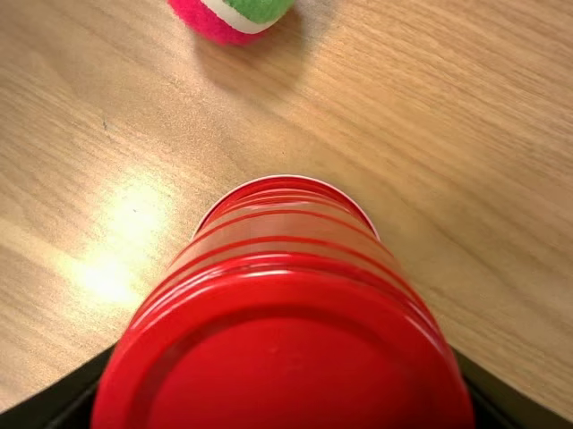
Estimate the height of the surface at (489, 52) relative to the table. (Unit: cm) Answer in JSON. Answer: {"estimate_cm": 0.0}
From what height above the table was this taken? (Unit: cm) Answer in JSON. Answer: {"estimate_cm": 18.3}
